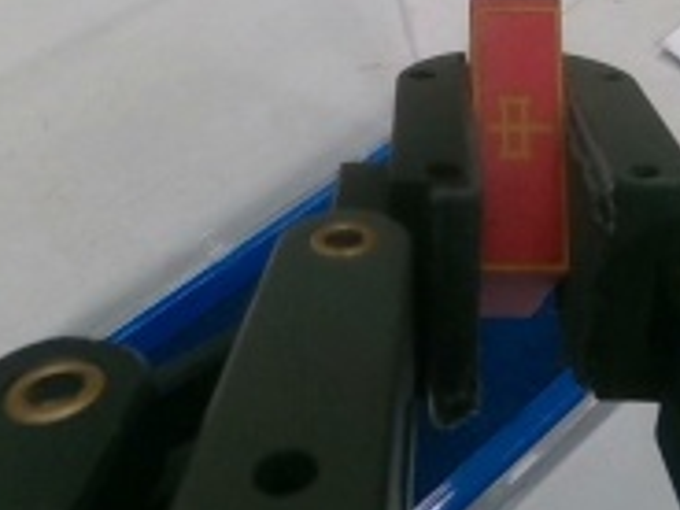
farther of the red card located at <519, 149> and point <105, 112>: point <105, 112>
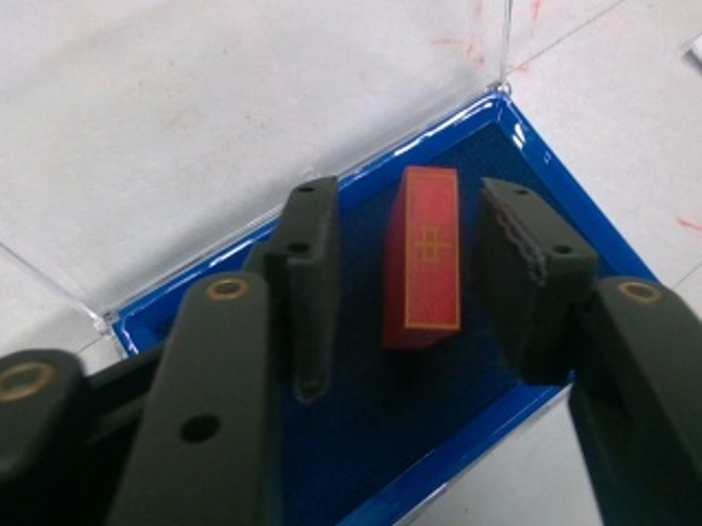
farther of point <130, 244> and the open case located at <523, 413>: point <130, 244>
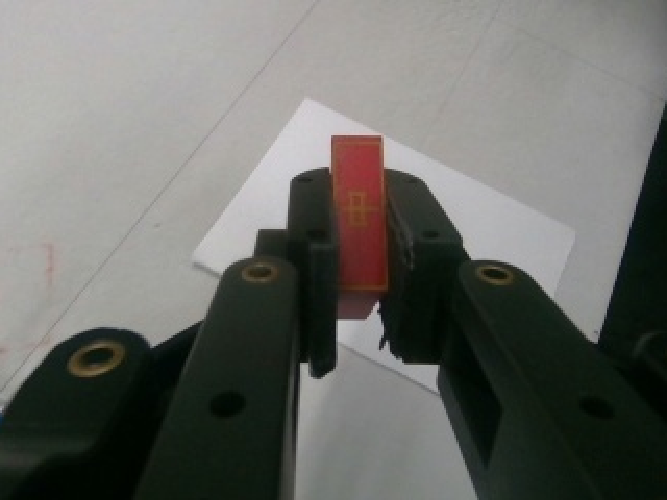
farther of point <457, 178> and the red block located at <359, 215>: point <457, 178>
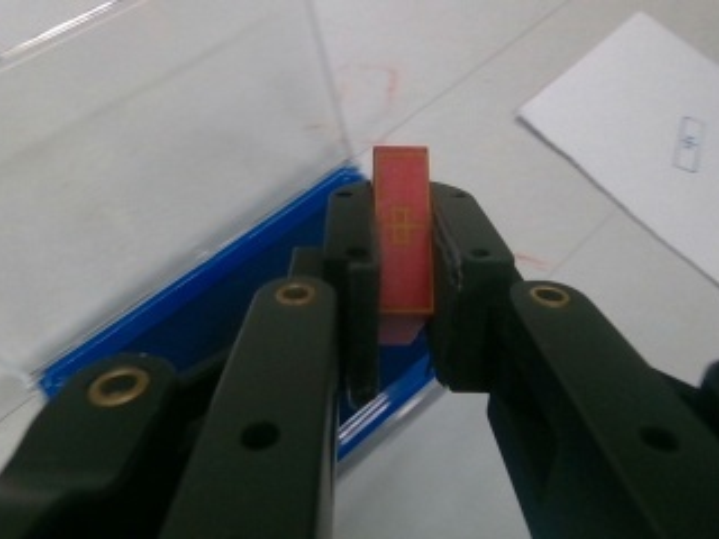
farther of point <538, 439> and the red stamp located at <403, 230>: the red stamp located at <403, 230>
